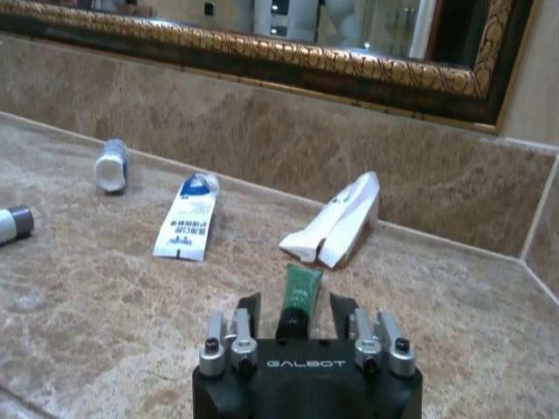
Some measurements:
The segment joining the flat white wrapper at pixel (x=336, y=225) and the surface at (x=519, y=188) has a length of 26 cm.
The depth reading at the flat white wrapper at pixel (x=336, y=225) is 33 cm.
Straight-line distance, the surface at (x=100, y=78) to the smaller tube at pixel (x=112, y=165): 26 cm.
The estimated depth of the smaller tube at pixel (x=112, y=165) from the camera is 36 cm.
